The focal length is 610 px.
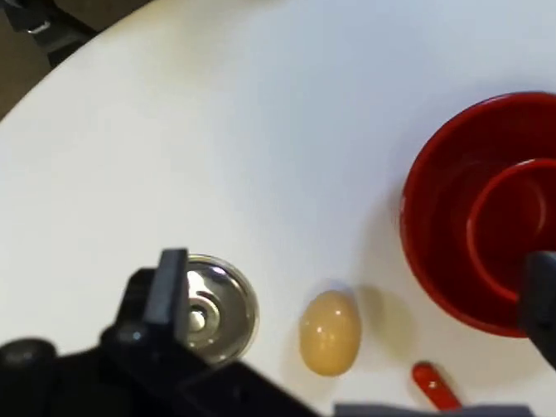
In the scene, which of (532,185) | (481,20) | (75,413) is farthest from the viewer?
(481,20)

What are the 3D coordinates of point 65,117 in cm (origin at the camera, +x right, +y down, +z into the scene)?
(-16.4, -7.0, 45.9)

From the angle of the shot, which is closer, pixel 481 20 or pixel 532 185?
pixel 532 185

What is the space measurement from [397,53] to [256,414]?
39.8cm

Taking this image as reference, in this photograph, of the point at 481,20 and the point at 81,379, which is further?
the point at 481,20

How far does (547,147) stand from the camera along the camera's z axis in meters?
0.38

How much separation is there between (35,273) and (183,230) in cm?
12.5

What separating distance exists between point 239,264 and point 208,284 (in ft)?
0.10

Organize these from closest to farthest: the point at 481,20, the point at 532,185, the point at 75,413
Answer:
the point at 75,413 → the point at 532,185 → the point at 481,20

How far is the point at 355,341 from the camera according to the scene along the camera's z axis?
1.428ft

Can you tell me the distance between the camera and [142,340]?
114mm

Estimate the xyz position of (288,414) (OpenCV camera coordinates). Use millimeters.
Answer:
(1, 30, 90)

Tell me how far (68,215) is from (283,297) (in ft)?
0.59

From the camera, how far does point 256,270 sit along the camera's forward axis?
1.545ft

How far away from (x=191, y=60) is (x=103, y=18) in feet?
2.55

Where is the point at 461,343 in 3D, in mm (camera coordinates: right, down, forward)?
(140, 103, 474)

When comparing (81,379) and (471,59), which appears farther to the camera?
(471,59)

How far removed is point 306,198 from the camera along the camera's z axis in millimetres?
464

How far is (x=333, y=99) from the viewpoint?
17.91 inches

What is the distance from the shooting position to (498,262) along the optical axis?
0.40 meters

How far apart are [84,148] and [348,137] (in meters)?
0.20

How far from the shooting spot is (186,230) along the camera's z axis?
1.535ft

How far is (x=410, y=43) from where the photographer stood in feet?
1.47
